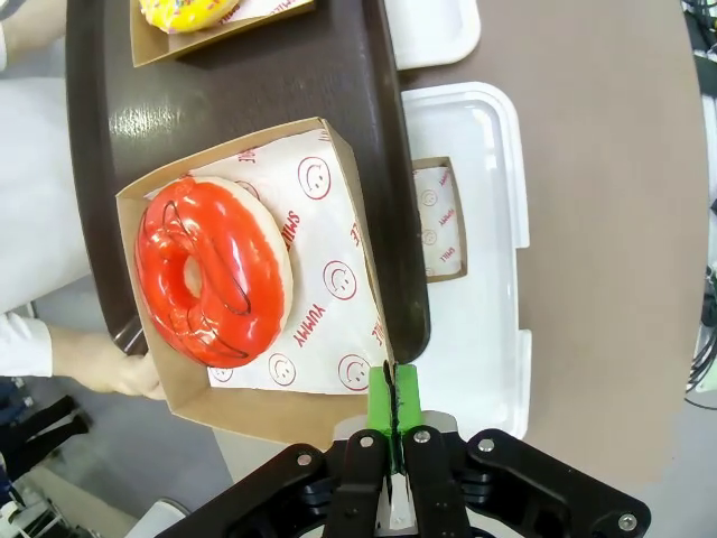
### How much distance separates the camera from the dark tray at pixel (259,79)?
28.0 centimetres

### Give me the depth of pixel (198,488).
221.5 centimetres

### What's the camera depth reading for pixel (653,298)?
40.5 centimetres

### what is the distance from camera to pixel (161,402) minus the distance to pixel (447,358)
153.7 centimetres

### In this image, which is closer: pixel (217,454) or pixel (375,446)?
Pixel (375,446)

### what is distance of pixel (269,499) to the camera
8.6 centimetres

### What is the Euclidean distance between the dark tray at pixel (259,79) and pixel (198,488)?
262.5 centimetres

